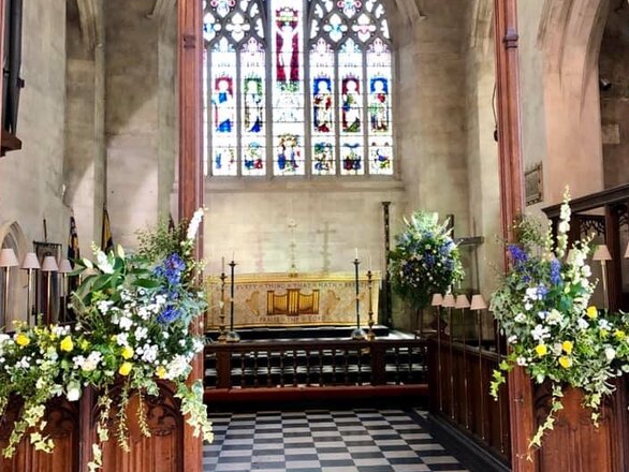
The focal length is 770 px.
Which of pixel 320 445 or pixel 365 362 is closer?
pixel 320 445

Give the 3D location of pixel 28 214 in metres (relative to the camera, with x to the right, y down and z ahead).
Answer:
(-3.45, -0.27, 9.36)

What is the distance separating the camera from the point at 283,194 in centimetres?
1439

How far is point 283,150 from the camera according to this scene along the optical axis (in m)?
14.6

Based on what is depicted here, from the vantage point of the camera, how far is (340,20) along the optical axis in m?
14.8

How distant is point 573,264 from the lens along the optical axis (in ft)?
11.0

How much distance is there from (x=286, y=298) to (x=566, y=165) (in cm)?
498

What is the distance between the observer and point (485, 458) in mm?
5708

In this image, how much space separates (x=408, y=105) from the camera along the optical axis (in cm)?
1442

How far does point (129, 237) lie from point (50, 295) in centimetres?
382

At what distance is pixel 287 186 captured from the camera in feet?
47.3

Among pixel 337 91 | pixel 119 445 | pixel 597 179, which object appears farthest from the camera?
pixel 337 91

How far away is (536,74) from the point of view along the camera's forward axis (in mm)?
9971

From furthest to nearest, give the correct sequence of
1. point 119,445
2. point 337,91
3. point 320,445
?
1. point 337,91
2. point 320,445
3. point 119,445

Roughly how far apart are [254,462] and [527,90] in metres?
6.50

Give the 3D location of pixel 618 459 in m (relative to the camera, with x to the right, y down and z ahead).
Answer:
(1.37, 1.01, 3.47)

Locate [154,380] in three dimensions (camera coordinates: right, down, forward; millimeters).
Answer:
(-709, 637, 3447)

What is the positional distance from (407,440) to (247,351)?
252 centimetres

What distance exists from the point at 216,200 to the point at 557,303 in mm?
11386

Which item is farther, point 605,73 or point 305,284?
point 305,284

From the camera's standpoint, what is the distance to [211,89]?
14.6 meters

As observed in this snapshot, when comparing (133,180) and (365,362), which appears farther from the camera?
(133,180)

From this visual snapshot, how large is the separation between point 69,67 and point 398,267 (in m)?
6.55
